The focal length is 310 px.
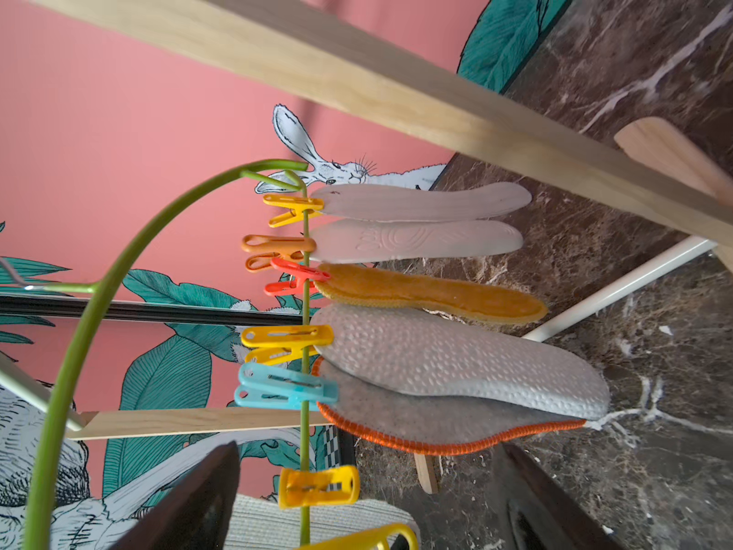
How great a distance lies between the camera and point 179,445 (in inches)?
27.66

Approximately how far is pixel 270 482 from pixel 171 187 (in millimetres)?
658

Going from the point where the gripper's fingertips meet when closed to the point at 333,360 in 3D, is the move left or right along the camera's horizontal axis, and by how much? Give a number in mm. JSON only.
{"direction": "left", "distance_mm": 20}

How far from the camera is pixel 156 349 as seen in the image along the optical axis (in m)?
0.78

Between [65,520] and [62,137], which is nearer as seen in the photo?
[62,137]

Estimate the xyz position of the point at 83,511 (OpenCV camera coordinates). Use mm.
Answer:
(-564, 438, 590)

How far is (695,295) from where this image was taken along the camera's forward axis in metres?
0.23

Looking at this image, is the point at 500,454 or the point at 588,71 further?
the point at 588,71

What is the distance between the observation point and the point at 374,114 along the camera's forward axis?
9.4 centimetres

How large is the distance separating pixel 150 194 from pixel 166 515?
0.61 meters

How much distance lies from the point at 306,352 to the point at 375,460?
1.767 ft

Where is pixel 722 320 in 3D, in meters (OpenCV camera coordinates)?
(0.244, 0.029, 0.214)

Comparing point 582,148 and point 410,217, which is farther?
point 410,217

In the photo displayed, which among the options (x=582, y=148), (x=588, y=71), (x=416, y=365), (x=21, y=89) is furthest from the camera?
(x=21, y=89)

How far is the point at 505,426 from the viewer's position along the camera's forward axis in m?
0.20

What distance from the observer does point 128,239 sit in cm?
61.7

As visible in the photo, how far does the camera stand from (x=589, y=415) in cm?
22.7

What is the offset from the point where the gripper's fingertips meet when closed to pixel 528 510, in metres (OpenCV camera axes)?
(0.040, 0.000, -0.020)

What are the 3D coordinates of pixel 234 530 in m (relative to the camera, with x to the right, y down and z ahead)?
(-0.086, 0.156, 0.196)

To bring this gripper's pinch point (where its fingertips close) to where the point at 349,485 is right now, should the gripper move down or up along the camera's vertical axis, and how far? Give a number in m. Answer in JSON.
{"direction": "down", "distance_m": 0.031}

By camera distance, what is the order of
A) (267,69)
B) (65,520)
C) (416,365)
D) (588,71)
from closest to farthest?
(267,69) < (416,365) < (588,71) < (65,520)

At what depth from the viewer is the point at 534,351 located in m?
0.24

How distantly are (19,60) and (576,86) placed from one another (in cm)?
63.8

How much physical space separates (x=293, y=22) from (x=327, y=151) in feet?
1.49

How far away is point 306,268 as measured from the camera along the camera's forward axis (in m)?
0.23

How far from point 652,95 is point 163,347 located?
3.229 ft

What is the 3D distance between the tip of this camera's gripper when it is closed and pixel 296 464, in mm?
817
